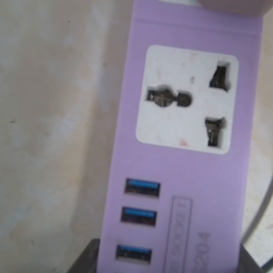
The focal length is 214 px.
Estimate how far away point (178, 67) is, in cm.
6.9
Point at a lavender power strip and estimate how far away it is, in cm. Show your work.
Pixel: (182, 159)
Edge pixels: (118, 109), (252, 122)
Size in pixels = sqrt((252 - 118)^2 + (122 - 109)^2) = 135 px
Actual size: about 4.3 cm
Distance from the camera = focal length * actual size / size in pixels = 214 * 4.3 / 135 = 6.8 cm
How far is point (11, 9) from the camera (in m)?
0.10
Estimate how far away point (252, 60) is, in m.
0.07
